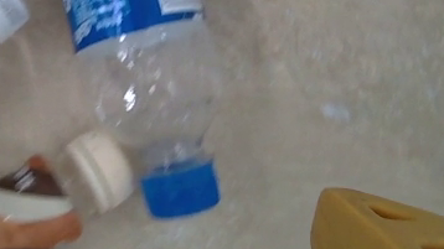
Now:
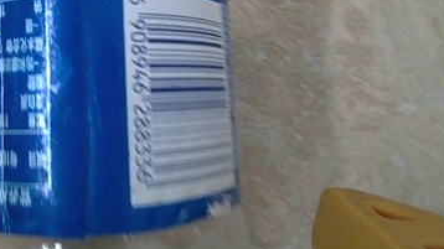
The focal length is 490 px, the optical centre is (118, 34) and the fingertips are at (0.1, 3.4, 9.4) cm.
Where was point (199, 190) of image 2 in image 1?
[187, 7]
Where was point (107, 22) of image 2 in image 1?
out of view
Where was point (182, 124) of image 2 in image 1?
out of view
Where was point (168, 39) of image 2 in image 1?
out of view
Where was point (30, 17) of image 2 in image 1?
out of view
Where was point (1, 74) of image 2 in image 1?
out of view
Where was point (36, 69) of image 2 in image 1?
out of view
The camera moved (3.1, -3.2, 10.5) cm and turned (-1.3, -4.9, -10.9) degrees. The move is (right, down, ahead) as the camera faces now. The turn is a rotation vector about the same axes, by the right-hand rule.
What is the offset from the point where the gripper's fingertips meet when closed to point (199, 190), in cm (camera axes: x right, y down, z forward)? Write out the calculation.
Match in image 1: (187, 7)
Lens distortion: small
Corrected for the turn = (187, 7) rotated by (1.3, 4.9, 10.9) degrees = (235, 13)
Parallax in y = 13 - 190 = -177 px
Pixels from centre = 13 - 34 = -21 px
Depth = (focal length * move down - pixels from centre * move ahead) / parallax = (490 * (-3.2) - (-21) * 10.5) / (-177) = (-1568 - (-220.5)) / (-177) = -1347.5 / (-177) = 7.6 cm
Right of the camera = (x - centre x) * depth / focal length = (199 - 118) * 7.6 / 490 = 1.3 cm
Down from the camera = (y - centre y) * depth / focal length = (190 - 34) * 7.6 / 490 = 2.4 cm
From the fingertips = (right, down, depth) - fingertips = (1.3, 2.4, 7.6) - (0.1, 3.4, 9.4) = (1.2, -1.0, -1.8) cm
Between the fingers? maybe
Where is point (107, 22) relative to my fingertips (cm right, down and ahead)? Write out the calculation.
Match in image 1: out of view, so can't triangulate
Depth by eye: about 7.5 cm
Right of the camera = (x - centre x) * depth / focal length = (107 - 118) * 7.5 / 490 = -0.2 cm
Down from the camera = (y - centre y) * depth / focal length = (22 - 34) * 7.5 / 490 = -0.2 cm
From the fingertips = (right, down, depth) - fingertips = (-0.2, -0.2, 7.5) - (0.1, 3.4, 9.4) = (-0.3, -3.6, -1.9) cm
Between the fingers? no
